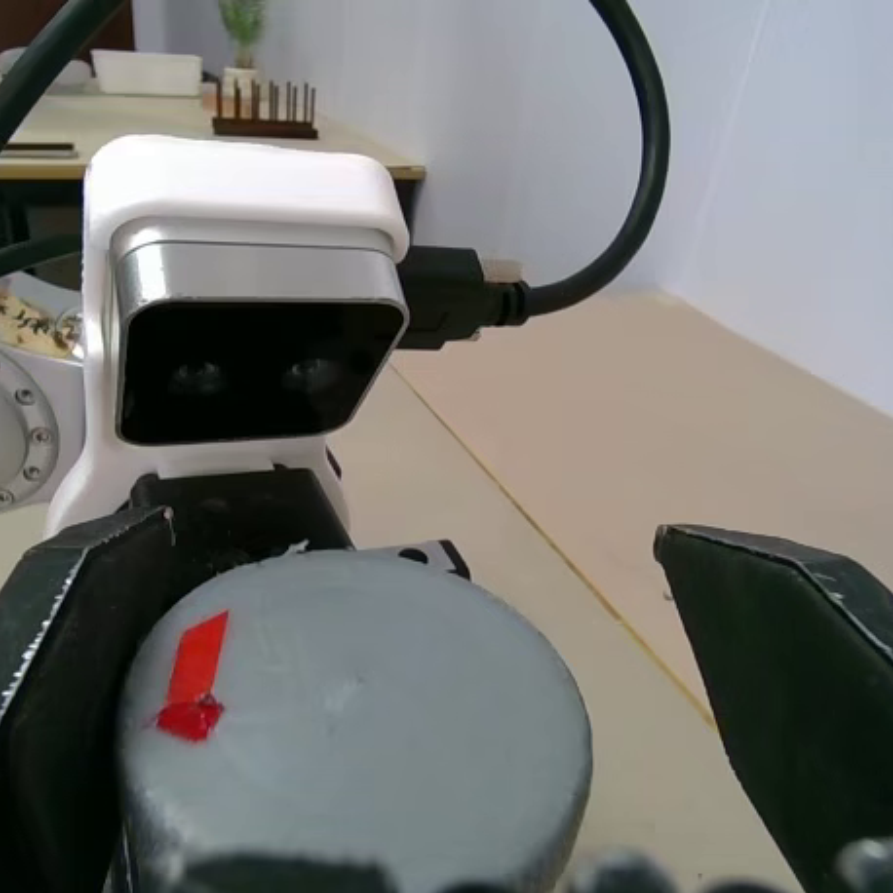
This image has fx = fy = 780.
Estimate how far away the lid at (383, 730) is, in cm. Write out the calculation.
Real span ≈ 4.4 cm
Edge pixels: (125, 687), (588, 765)
Apparent span = √((588 − 125)² + (765 − 687)²) = 470 px
Distance from the camera = focal length × real span / apparent span = 780 × 4.4 / 470 = 7.3 cm
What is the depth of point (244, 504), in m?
0.14
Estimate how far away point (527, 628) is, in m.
0.09
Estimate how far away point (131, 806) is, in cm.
6.3
